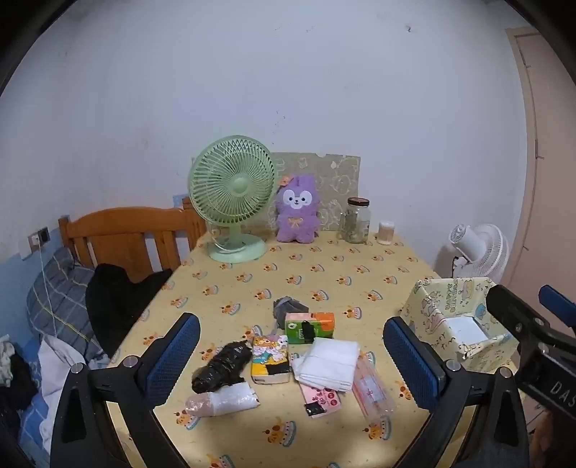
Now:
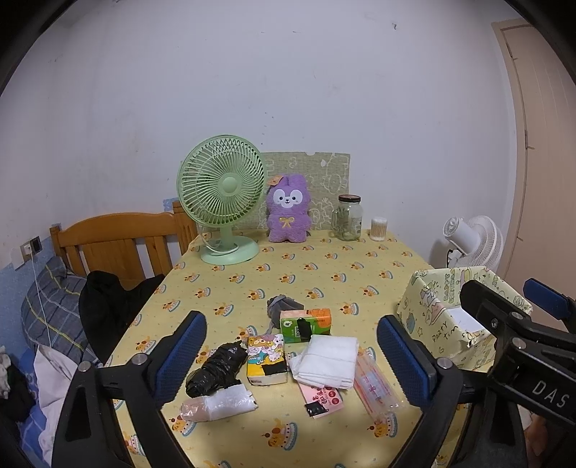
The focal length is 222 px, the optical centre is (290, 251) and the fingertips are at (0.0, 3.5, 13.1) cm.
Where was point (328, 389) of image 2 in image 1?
[328, 391]
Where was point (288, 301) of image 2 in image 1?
[294, 303]
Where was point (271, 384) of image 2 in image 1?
[273, 383]
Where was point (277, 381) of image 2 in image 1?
[280, 381]
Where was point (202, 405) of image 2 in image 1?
[207, 401]
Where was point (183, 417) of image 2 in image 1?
[188, 411]
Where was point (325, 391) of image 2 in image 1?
[324, 392]
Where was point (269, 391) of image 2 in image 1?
[271, 389]
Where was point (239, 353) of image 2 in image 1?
[244, 352]
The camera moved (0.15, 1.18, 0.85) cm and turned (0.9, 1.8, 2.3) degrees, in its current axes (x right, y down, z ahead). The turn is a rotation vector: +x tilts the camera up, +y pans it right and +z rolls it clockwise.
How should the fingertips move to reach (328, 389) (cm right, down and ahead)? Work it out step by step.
Match in image 1: (328, 391)
Lens distortion: too large to triangulate
Estimated depth ≈ 23.1 cm
Right of the camera ≈ 4.7 cm
Down from the camera ≈ 16.9 cm
From the fingertips = (right, down, depth) - fingertips = (4.7, 16.9, 23.1) - (0.0, 3.5, 13.1) = (4.7, 13.4, 10.0) cm
Between the fingers? no
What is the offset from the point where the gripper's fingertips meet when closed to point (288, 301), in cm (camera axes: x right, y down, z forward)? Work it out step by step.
Match in image 1: (294, 303)
Lens distortion: small
With the camera's turn undone = (294, 303) rotated by (-0.9, -1.8, -2.3) degrees = (289, 307)
Shift in y = 307 - 301 = 6 px, too small to triangulate
Estimated depth ≈ 36.9 cm
Right of the camera = (x - centre x) · depth / focal length = (288 - 290) · 36.9 / 222 = -0.3 cm
Down from the camera = (y - centre y) · depth / focal length = (301 - 251) · 36.9 / 222 = 8.3 cm
From the fingertips = (right, down, depth) - fingertips = (-0.3, 8.3, 36.9) - (0.0, 3.5, 13.1) = (-0.3, 4.8, 23.8) cm
Between the fingers? no
